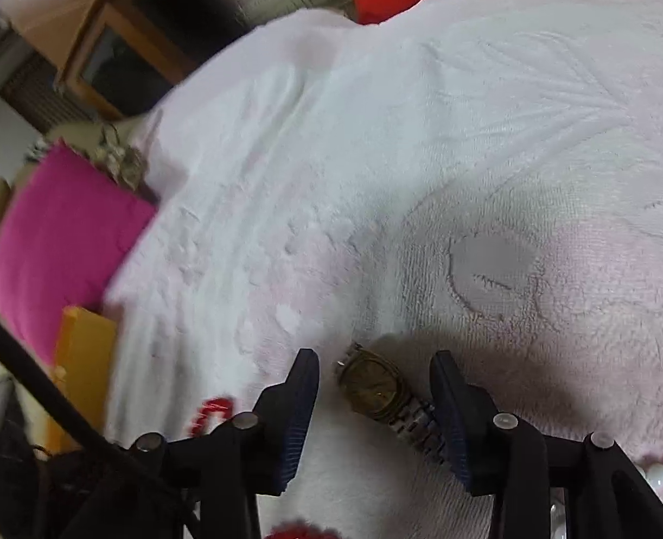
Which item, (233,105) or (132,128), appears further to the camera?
(132,128)

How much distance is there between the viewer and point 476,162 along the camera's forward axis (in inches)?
5.93

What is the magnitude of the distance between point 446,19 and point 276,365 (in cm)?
35.5

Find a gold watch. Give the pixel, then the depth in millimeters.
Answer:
[381,392], 119 millimeters

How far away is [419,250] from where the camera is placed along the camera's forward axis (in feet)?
0.476

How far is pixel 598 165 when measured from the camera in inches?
4.25

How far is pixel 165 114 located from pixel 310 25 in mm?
306

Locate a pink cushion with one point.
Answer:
[56,241]

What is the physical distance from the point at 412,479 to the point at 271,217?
18.9 centimetres

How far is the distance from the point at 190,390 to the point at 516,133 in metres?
0.263

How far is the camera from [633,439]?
0.063m

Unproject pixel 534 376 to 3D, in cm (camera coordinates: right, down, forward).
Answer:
(6.9, 3.7, 9.5)

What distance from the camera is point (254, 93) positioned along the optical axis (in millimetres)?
376

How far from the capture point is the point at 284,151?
282mm

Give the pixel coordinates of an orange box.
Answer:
[77, 366]

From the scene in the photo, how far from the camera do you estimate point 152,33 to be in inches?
22.84

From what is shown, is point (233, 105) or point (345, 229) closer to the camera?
point (345, 229)

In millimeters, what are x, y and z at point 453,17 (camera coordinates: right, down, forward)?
(118, -264, 256)

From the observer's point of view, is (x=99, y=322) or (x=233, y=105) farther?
(x=233, y=105)

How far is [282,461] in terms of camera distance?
0.073m
